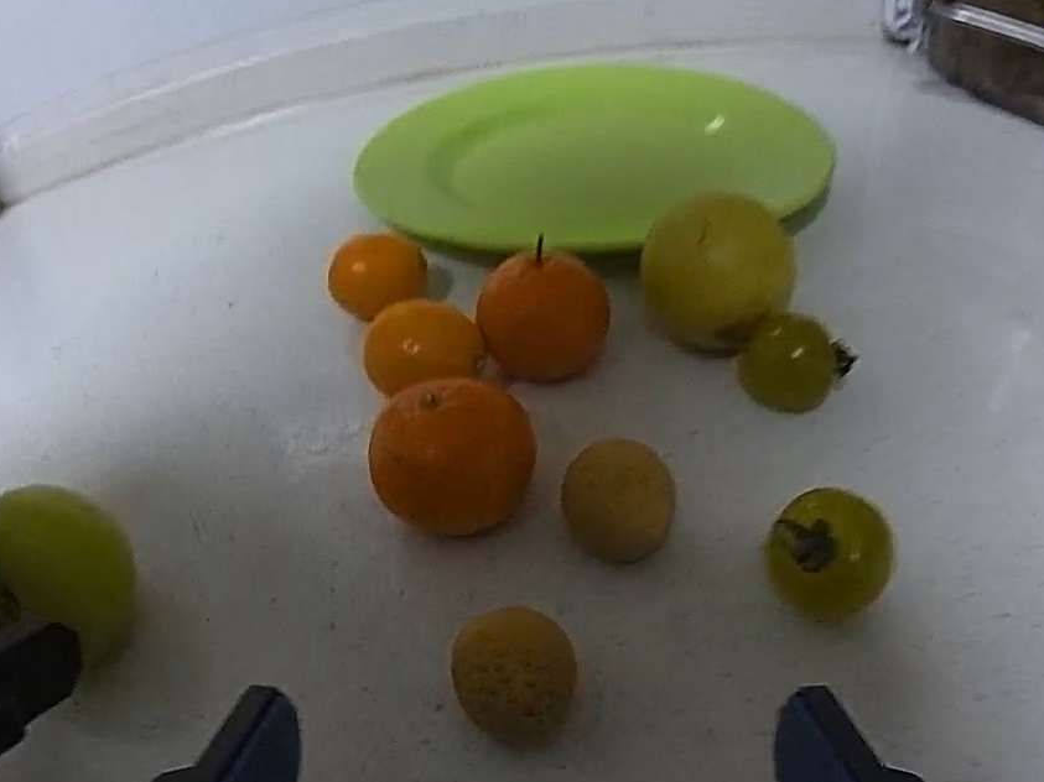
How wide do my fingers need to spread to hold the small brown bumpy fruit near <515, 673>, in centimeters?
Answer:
2.6 cm
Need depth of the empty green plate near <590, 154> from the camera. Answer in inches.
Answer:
13.5 in
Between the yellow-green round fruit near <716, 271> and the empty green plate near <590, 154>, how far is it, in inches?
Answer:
6.6 in
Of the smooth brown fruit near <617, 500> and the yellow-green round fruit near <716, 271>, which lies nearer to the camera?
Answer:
the smooth brown fruit
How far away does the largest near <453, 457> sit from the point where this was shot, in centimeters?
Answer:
17.7 cm
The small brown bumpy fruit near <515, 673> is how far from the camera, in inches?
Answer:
5.7 in
